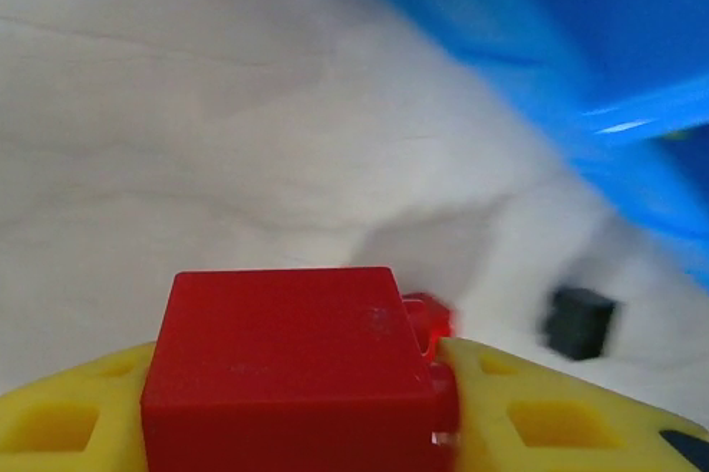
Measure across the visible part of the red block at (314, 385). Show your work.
Real span ≈ 3.7 cm
Edge pixels: (145, 385), (432, 385)
Span in the image = 432 − 145 = 287 px
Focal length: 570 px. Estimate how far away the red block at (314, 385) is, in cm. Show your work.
Depth = focal length × real span ÷ span in the image = 570 × 3.7 ÷ 287 = 7.3 cm
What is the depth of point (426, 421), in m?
0.072
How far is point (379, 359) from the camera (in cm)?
7.8
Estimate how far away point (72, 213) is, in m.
0.162
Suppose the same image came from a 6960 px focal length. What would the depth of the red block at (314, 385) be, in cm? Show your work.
Depth = focal length × real span ÷ span in the image = 6960 × 3.7 ÷ 287 = 89.7 cm
